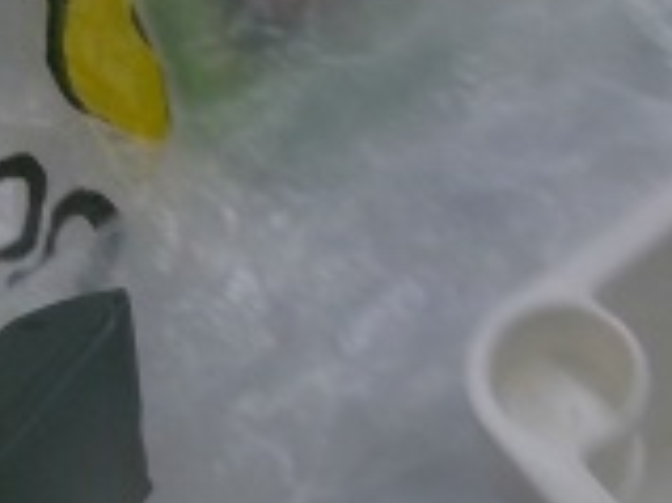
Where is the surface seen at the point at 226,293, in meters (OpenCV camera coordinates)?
(-0.022, 0.009, 0.190)

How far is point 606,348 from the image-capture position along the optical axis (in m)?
0.097

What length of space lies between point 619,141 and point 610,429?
11.6cm

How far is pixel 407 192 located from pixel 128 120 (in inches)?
2.51

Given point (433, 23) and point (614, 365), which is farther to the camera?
point (433, 23)

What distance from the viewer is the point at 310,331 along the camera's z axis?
0.184 m

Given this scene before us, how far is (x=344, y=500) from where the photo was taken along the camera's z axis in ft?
0.557

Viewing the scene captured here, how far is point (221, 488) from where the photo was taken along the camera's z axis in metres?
0.176

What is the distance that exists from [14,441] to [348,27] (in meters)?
0.161

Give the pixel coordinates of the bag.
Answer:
(390, 86)

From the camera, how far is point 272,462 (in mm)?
176

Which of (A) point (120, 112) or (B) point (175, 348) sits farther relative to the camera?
(A) point (120, 112)

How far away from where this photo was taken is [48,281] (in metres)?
0.203

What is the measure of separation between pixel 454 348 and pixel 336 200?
0.043 meters

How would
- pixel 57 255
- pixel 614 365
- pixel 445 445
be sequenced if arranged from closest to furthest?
1. pixel 614 365
2. pixel 445 445
3. pixel 57 255

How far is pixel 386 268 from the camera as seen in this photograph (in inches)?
7.39

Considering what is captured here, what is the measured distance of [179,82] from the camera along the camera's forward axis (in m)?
0.209

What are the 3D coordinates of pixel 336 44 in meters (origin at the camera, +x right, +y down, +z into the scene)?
(0.001, -0.047, 0.214)
